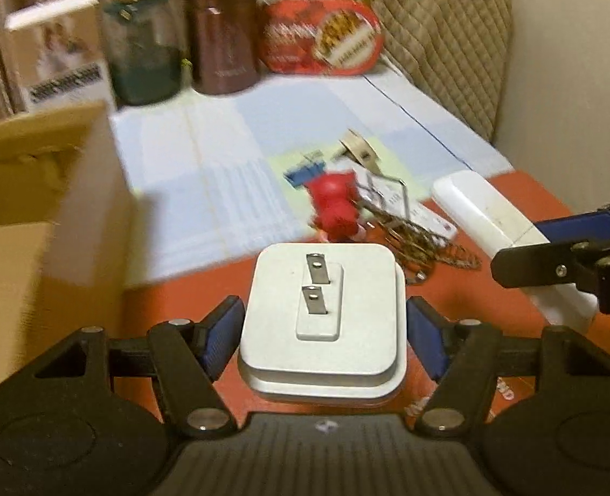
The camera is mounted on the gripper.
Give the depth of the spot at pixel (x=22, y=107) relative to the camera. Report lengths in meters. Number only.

1.129

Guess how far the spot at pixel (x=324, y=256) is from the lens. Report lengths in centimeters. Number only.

15.5

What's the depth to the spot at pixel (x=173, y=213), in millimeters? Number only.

397

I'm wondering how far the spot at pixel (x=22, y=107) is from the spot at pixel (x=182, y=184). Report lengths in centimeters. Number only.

121.1

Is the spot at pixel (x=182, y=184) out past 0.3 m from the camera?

Yes

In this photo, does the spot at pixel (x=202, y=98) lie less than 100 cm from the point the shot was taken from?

Yes

